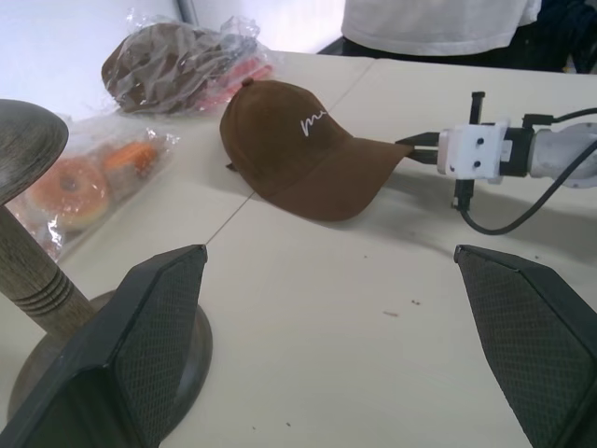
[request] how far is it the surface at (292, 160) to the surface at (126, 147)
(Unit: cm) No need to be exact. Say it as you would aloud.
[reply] Twenty-three centimetres
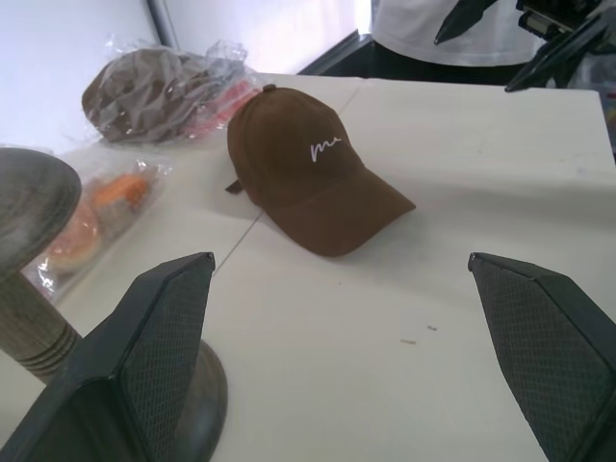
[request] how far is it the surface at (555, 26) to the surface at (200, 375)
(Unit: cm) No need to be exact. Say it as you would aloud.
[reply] Thirty-seven centimetres
